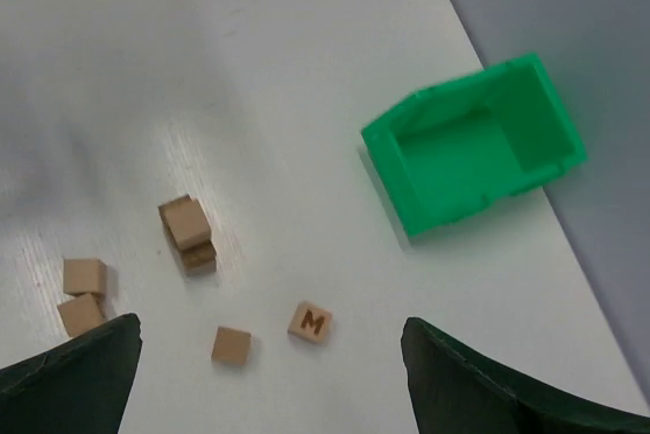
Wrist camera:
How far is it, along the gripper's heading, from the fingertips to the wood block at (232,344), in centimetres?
12.7
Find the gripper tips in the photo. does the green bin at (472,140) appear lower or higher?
higher
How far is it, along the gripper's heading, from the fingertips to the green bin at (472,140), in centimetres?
35.0
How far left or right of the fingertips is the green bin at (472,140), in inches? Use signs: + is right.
8.1
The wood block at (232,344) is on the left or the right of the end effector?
left
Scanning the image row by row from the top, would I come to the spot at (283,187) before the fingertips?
yes
